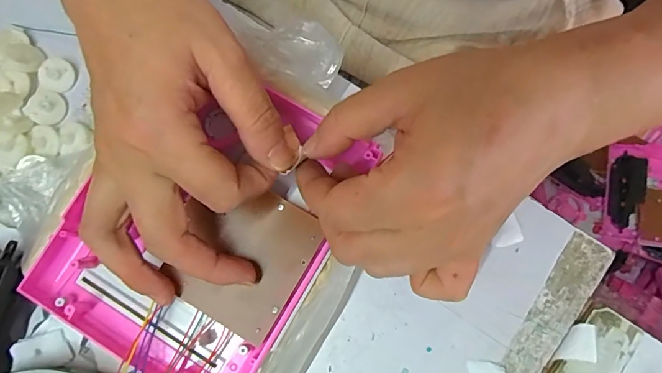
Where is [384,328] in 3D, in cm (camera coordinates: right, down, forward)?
(3.2, 8.5, 25.9)

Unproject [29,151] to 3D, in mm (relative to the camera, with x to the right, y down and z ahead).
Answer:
(-196, -23, 281)

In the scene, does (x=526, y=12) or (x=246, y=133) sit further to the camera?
(x=526, y=12)

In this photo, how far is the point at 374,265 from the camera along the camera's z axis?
199 millimetres

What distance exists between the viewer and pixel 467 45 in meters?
0.354

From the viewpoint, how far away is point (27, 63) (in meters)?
0.290

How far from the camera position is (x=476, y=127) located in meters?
0.159

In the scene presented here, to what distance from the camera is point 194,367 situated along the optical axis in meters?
0.230

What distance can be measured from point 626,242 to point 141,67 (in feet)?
2.055

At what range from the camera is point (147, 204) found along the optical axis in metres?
0.189

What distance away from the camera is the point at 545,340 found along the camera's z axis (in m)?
0.253

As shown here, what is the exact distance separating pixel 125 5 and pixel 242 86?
0.180ft

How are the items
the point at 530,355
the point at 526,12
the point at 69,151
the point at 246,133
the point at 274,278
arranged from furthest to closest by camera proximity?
the point at 526,12 > the point at 69,151 > the point at 530,355 > the point at 274,278 > the point at 246,133

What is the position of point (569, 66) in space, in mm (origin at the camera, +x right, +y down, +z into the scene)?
(92, -46, 167)

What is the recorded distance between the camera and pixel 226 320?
9.12 inches

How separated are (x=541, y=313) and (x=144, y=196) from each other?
0.745 ft

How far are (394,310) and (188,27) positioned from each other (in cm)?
19.0

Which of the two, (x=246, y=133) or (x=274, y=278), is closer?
(x=246, y=133)

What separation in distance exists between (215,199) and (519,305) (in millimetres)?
189

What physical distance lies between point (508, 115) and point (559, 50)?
41 millimetres

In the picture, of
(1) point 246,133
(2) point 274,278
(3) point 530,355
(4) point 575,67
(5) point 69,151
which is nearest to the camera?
(4) point 575,67

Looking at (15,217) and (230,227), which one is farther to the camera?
(15,217)

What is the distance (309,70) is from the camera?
0.840 ft
